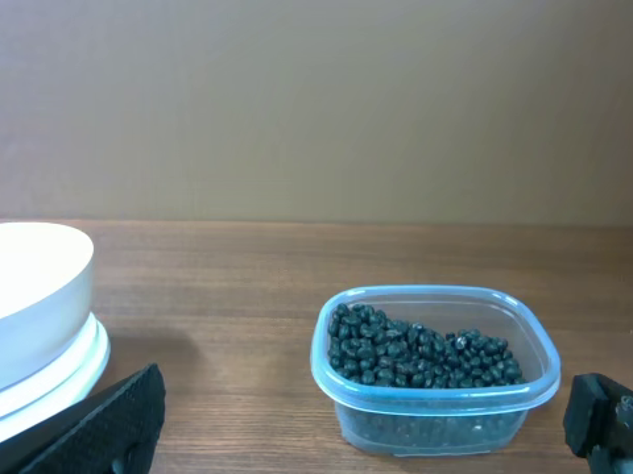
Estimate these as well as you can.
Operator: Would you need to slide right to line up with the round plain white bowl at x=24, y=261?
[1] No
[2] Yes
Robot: [1]
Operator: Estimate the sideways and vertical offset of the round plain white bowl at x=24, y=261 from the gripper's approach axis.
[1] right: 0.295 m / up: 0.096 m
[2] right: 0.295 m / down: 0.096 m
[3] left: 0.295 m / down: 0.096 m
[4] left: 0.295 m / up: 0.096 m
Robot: [3]
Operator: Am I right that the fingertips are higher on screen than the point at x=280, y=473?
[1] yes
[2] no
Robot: [1]
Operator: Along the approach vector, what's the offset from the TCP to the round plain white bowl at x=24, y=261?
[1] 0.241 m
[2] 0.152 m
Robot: [1]
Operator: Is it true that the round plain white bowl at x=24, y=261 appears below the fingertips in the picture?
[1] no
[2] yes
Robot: [1]
